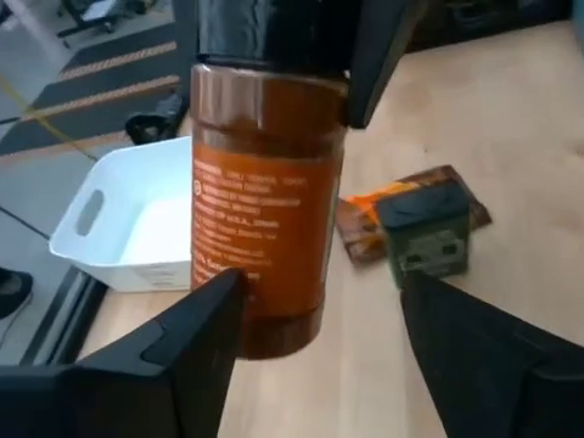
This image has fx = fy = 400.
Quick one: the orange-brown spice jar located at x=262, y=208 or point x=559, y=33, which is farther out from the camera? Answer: Point x=559, y=33
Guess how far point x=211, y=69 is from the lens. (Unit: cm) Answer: 9.3 cm
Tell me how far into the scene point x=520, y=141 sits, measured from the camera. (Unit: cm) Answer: 37.5 cm
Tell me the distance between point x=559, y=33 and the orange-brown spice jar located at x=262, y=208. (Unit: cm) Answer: 52.4 cm
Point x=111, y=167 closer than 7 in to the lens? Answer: No
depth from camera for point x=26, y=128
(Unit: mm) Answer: 2911 mm
